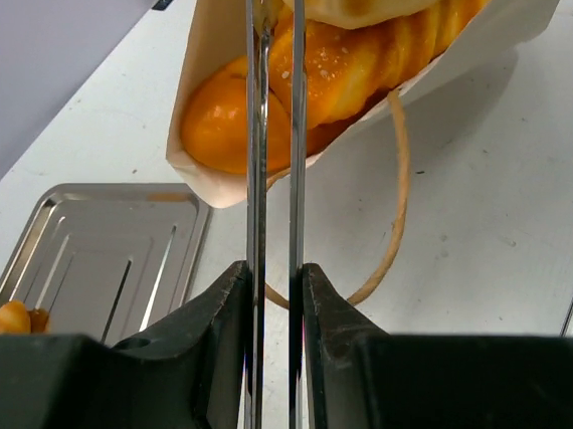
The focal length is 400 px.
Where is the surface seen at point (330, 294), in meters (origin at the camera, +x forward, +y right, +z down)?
(0.108, 0.012, 0.022)

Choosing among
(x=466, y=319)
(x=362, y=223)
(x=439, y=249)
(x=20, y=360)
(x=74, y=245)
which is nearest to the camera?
(x=20, y=360)

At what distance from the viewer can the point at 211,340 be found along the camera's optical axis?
0.273 ft

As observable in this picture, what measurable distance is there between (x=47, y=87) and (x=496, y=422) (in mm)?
711

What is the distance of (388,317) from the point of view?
1.094 feet

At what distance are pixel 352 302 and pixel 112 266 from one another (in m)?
0.275

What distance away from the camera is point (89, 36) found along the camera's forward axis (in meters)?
0.624

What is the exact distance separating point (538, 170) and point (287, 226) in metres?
0.240

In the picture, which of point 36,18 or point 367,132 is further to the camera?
point 36,18

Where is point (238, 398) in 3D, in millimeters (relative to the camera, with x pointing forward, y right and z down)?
(119, -15, 56)

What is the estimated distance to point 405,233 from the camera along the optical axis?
36.5 centimetres

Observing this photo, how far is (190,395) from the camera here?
66 millimetres

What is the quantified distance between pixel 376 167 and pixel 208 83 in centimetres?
21.2

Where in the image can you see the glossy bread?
(349,68)

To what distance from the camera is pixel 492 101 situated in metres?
0.403

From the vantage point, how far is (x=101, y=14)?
62.8cm

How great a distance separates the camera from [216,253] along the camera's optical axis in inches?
16.31

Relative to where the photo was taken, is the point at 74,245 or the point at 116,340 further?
the point at 74,245
